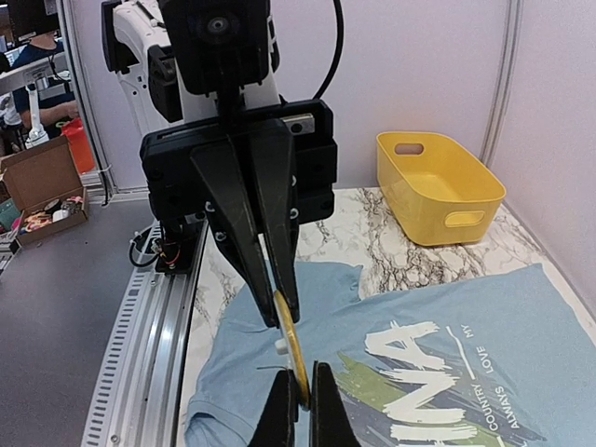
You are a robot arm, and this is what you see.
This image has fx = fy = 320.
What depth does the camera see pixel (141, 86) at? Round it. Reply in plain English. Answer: The camera is 16 inches from pixel (141, 86).
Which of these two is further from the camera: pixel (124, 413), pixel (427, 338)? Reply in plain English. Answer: I think pixel (427, 338).
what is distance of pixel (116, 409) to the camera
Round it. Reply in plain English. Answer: Depth: 13 inches.
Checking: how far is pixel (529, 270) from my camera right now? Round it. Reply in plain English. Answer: Depth: 20 inches.
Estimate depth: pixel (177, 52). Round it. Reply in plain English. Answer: Roughly 4 inches.
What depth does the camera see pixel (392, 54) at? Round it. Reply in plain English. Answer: About 25 inches from the camera.
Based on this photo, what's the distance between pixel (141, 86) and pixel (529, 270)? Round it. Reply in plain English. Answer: About 30 inches.
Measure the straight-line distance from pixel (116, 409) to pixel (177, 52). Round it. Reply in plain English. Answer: I get 17 inches.
